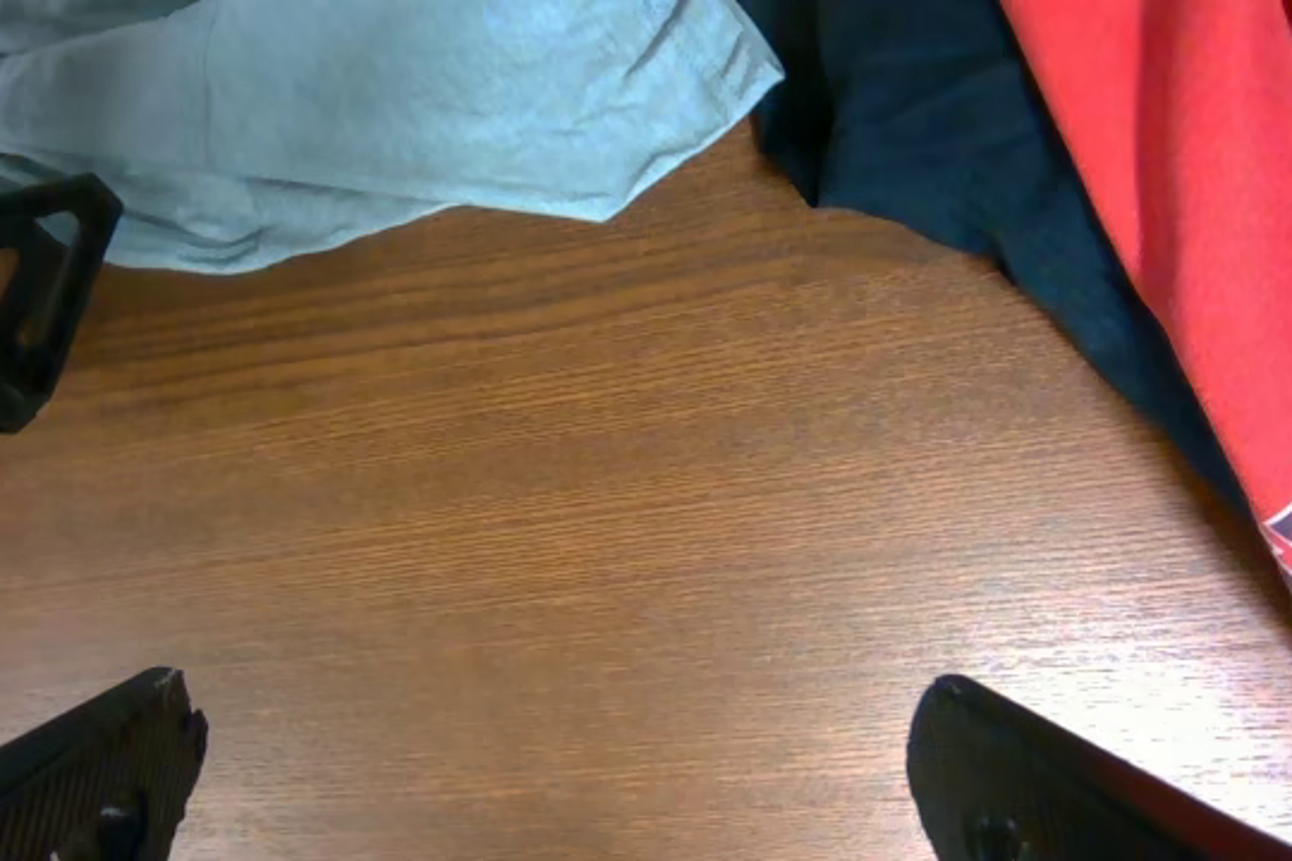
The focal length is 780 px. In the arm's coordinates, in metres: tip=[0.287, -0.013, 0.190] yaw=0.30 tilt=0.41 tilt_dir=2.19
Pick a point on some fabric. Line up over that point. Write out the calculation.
Fabric: at (907, 130)
Going straight down, the gripper lands at: (627, 498)
Offset right in the picture ≈ 0.088 m
Offset up in the picture ≈ 0.122 m
Picture right, in the arm's axes = (cos(yaw), sin(yaw)) = (cos(0.30), sin(0.30)) = (0.955, 0.296)
Picture up, in the arm's axes = (-sin(yaw), cos(yaw)) = (-0.296, 0.955)
Move = offset right × picture right + offset up × picture up = 0.088 × (0.955, 0.296) + 0.122 × (-0.296, 0.955) = (0.048, 0.143) m
New position = tip + move = (0.287, -0.013) + (0.048, 0.143) = (0.335, 0.130) m
Distance to move = √(0.048² + 0.143²) = 0.151 m
Lined up to begin with (within 0.02 m)? 0.151 ≥ 0.02, so no
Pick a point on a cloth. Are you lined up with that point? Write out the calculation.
Cloth: at (285, 123)
Going straight down, the gripper lands at: (627, 498)
Offset right in the picture ≈ -0.122 m
Offset up in the picture ≈ 0.136 m
Picture right, in the arm's axes = (cos(yaw), sin(yaw)) = (cos(0.30), sin(0.30)) = (0.955, 0.296)
Picture up, in the arm's axes = (-sin(yaw), cos(yaw)) = (-0.296, 0.955)
Move = offset right × picture right + offset up × picture up = -0.122 × (0.955, 0.296) + 0.136 × (-0.296, 0.955) = (-0.157, 0.094) m
New position = tip + move = (0.287, -0.013) + (-0.157, 0.094) = (0.130, 0.081) m
Distance to move = √((-0.157)² + 0.094²) = 0.183 m
Lined up (within 0.02 m)? 0.183 ≥ 0.02, so no
